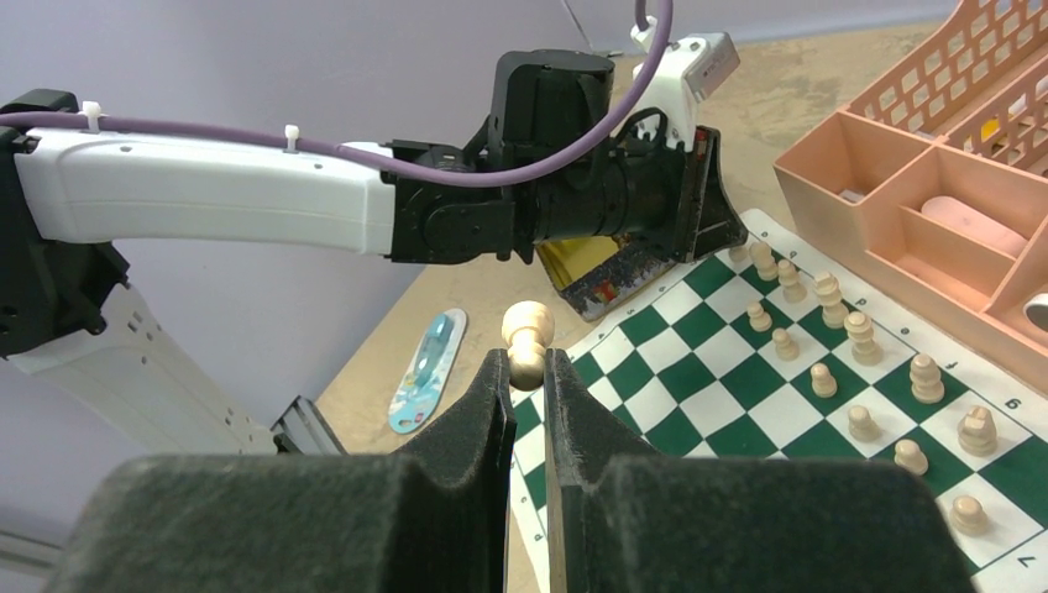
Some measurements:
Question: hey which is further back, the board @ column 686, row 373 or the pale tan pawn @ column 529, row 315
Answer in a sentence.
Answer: Of the board @ column 686, row 373 and the pale tan pawn @ column 529, row 315, the more distant from the viewpoint is the board.

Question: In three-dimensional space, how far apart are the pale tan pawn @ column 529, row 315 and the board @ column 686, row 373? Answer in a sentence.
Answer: The Euclidean distance from the pale tan pawn @ column 529, row 315 to the board @ column 686, row 373 measures 12.4 inches.

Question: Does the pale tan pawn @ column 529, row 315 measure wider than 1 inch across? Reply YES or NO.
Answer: NO.

